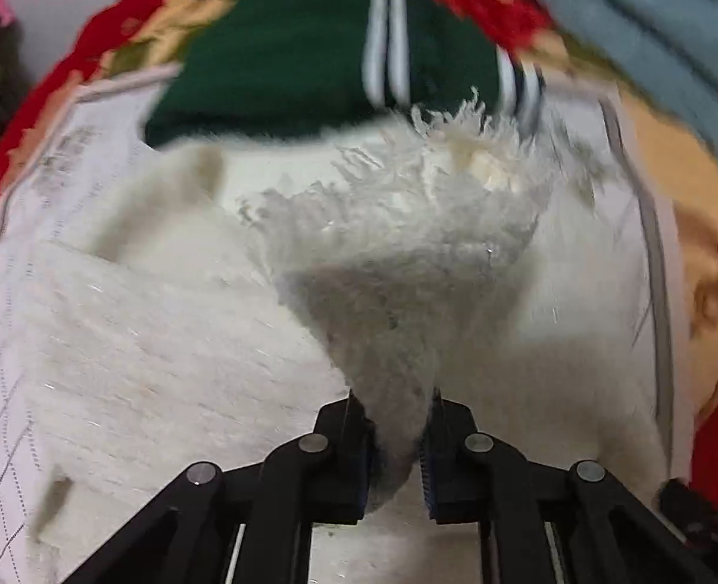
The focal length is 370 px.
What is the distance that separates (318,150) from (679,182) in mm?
388

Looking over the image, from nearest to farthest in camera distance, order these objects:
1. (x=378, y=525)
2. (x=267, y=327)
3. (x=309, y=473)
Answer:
(x=309, y=473)
(x=378, y=525)
(x=267, y=327)

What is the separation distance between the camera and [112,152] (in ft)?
1.134

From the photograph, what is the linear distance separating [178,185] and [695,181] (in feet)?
1.781

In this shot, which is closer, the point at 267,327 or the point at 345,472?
the point at 345,472

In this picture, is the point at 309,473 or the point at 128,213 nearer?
the point at 309,473

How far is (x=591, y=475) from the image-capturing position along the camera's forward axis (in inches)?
2.27

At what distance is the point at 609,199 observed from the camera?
26.1 centimetres

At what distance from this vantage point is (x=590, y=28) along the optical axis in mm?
322

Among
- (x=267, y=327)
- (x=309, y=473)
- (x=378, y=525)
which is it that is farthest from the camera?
(x=267, y=327)

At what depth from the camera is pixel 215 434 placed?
213mm

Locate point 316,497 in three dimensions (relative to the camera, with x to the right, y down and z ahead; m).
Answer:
(-0.010, 0.042, 0.066)

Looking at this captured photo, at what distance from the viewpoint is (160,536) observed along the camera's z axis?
0.164ft

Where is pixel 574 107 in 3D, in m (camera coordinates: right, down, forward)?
(0.233, -0.203, 0.313)

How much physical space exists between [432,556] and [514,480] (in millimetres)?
165

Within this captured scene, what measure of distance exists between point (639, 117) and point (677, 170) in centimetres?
8.5

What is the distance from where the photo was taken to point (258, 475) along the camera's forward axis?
71 mm

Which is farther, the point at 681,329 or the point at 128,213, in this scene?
the point at 128,213

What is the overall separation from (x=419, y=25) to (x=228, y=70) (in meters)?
0.190

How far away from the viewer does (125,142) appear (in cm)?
34.8

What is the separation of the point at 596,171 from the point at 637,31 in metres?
0.254

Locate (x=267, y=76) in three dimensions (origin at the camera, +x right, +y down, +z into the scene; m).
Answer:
(-0.086, -0.188, 0.276)

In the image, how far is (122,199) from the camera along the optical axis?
0.250 metres
